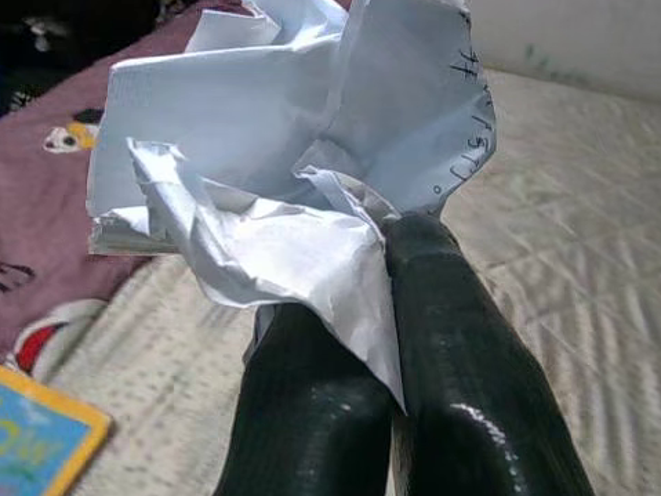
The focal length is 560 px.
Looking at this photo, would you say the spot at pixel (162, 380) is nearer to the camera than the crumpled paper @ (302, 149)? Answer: No
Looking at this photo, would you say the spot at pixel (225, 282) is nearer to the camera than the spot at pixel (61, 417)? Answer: Yes
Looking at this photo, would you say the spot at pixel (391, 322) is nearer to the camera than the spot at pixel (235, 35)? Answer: Yes
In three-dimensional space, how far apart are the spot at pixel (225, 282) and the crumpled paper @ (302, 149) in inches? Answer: 1.7
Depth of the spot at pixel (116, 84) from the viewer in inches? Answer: 3.5
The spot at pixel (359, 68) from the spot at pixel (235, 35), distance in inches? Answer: 1.0
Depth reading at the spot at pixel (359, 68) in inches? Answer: 3.9
